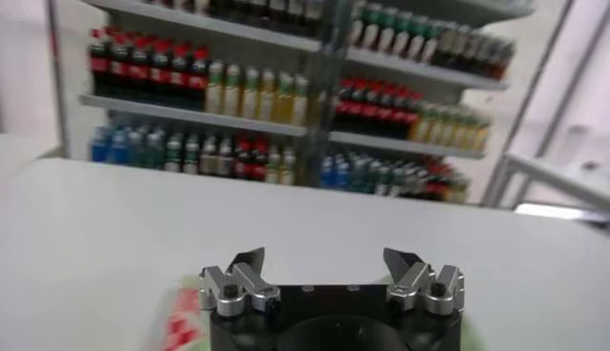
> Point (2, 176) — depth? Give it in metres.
0.445 metres
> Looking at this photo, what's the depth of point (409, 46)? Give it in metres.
1.420 metres
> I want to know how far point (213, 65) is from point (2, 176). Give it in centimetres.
97.2 centimetres
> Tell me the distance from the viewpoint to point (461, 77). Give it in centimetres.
150.9 centimetres
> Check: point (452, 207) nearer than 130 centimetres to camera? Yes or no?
yes
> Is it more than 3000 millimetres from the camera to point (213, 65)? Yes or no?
no
